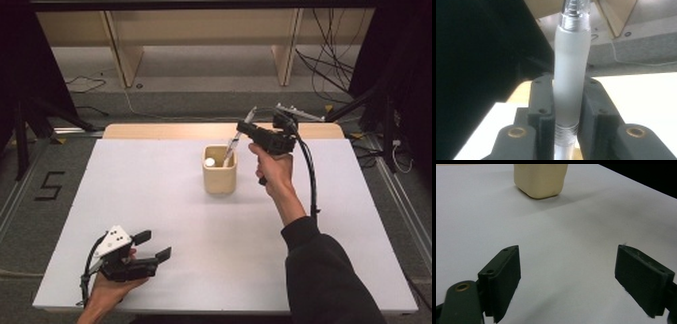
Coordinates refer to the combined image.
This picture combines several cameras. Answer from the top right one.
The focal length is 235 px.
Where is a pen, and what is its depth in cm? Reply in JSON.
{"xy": [573, 57], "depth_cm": 7.7}
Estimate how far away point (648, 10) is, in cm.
187.6
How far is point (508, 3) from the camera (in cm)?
137.0
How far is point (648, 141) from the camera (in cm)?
6.3
